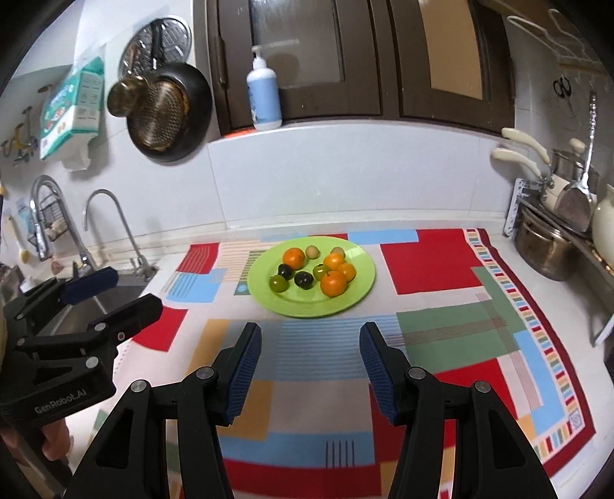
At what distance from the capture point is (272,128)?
411 mm

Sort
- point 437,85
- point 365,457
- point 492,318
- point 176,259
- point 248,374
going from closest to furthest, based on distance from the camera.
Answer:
point 248,374 < point 365,457 < point 492,318 < point 437,85 < point 176,259

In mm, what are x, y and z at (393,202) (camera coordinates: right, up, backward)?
(179, 134, -480)

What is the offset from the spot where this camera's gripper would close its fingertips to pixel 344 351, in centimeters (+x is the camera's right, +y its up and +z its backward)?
(4.3, -7.7, -16.0)

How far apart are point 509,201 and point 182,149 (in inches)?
31.18

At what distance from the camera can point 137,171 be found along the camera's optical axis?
434 mm

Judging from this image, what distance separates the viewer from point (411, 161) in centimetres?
42.2

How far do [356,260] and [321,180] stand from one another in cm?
17.8

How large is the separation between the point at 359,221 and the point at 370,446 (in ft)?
1.37

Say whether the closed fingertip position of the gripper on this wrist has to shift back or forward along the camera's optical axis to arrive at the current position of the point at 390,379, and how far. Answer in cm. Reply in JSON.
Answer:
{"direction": "back", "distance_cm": 5.6}

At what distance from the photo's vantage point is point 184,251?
0.55 meters

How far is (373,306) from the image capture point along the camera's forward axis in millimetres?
349

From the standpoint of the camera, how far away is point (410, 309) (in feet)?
1.10

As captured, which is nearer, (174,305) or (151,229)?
(174,305)

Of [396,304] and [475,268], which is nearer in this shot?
[396,304]

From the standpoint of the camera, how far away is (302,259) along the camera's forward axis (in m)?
0.42

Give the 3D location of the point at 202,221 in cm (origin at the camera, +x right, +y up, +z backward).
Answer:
(-26.0, 10.2, -52.0)

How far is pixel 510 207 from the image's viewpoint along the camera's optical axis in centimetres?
42.2

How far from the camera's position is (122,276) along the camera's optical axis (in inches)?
20.51

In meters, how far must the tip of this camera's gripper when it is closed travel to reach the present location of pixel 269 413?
0.17

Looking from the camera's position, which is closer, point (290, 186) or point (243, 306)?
point (243, 306)

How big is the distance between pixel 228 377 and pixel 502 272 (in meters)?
0.52

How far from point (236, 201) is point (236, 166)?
0.261ft

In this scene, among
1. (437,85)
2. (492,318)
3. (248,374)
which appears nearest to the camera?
(248,374)

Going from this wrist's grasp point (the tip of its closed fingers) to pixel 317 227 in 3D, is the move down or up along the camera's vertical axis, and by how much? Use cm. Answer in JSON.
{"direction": "up", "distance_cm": 11.6}

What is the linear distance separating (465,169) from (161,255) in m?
0.79

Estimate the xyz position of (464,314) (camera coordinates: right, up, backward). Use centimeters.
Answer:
(24.0, -8.0, -30.7)
